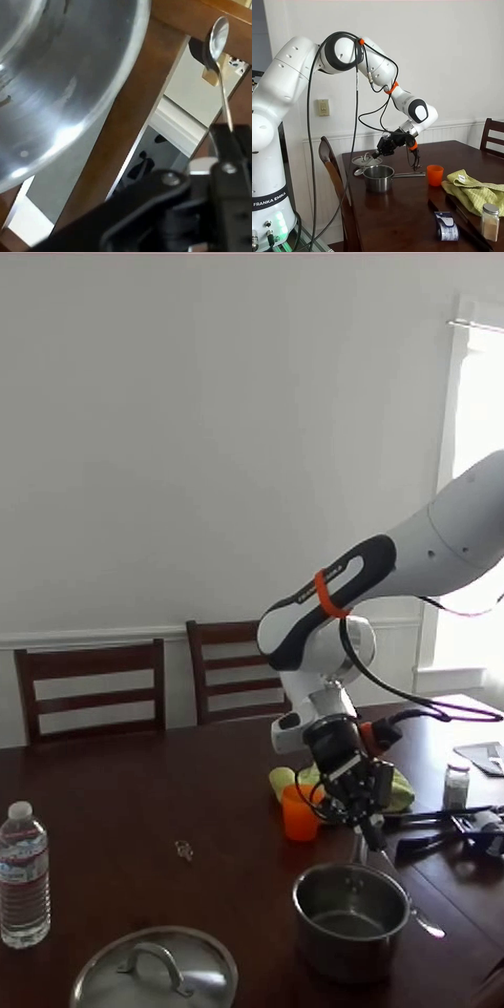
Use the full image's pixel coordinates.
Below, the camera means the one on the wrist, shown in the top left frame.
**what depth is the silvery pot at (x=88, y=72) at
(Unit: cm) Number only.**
25.5

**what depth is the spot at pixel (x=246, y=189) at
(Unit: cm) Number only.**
11.2

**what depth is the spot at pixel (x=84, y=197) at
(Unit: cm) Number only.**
46.8

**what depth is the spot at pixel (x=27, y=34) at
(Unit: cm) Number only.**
26.6

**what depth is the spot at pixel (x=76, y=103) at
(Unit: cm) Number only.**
25.5

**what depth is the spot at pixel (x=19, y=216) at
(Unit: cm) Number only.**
49.8

